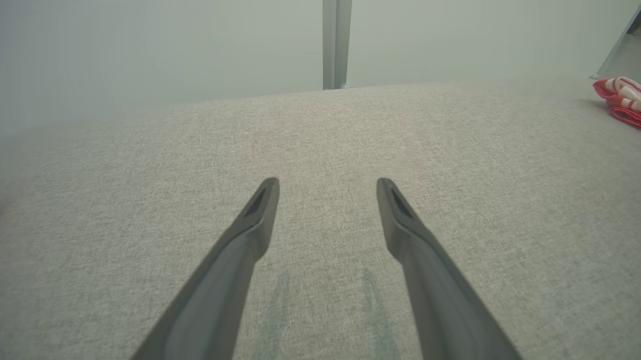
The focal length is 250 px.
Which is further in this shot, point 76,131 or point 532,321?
point 76,131

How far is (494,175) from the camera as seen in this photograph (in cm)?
19.5

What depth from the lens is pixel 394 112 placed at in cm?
27.2

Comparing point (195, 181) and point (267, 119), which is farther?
point (267, 119)

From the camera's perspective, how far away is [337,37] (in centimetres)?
55.6

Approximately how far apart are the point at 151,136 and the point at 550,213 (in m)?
0.342

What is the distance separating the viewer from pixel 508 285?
0.134m

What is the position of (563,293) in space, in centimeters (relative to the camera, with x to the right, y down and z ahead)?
(13.6, 6.8, 13.0)

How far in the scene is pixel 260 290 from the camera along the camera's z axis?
0.130m

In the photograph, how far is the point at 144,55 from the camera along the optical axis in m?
0.478

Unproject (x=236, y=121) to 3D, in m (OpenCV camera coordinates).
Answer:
(-0.088, -0.055, 0.260)

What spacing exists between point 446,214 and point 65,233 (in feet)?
0.832

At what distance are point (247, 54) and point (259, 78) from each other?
2.30 inches

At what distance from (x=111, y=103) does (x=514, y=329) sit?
716mm

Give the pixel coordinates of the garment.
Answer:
(621, 97)

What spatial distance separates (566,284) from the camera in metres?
0.134

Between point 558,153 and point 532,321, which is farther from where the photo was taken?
point 558,153

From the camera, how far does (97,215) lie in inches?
6.46
